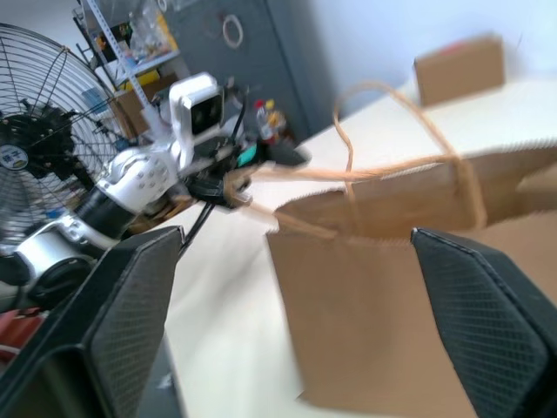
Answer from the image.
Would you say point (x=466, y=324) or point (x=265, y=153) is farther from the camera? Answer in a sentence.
Between point (x=466, y=324) and point (x=265, y=153), the one lying at greater depth is point (x=265, y=153).
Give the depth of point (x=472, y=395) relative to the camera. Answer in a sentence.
The distance from the camera to point (x=472, y=395) comes out to 2.9 inches.
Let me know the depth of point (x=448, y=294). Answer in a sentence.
The distance from the camera to point (x=448, y=294) is 3.2 inches.
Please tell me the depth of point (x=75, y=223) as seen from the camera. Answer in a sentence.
Judging by eye, point (x=75, y=223) is 13.2 inches from the camera.
